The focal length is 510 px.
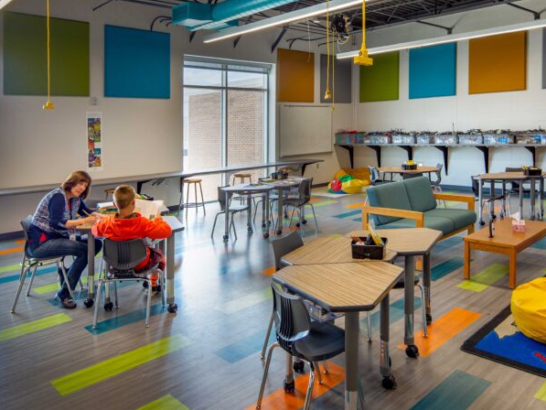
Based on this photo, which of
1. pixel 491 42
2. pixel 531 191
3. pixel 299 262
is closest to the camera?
pixel 299 262

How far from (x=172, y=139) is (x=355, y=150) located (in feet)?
19.6

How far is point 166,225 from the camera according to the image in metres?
4.52

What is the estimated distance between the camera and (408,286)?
11.6 feet

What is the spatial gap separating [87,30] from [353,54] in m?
5.49

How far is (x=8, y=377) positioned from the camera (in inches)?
139

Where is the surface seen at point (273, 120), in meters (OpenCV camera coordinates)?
(0.02, -1.99, 11.89)

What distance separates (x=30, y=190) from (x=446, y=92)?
360 inches

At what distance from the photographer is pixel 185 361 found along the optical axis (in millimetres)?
3645

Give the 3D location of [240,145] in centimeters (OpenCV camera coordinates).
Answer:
(-72, -134, 1152)

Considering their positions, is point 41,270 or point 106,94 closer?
point 41,270

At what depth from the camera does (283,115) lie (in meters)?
12.0

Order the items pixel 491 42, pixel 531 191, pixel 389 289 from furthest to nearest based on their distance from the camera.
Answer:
pixel 491 42 > pixel 531 191 > pixel 389 289

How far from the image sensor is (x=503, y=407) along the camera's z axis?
2.90 m

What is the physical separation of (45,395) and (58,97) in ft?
19.9

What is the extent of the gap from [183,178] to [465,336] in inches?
280

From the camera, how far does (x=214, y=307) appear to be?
470 centimetres

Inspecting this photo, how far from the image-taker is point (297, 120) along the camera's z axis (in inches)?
486

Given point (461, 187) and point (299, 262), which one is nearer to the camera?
point (299, 262)

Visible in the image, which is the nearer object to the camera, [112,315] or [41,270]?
[112,315]

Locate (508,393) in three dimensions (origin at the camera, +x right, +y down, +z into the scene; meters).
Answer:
(1.45, 1.15, 3.05)

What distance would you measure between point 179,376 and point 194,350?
388 mm

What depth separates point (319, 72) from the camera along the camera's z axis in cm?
1311
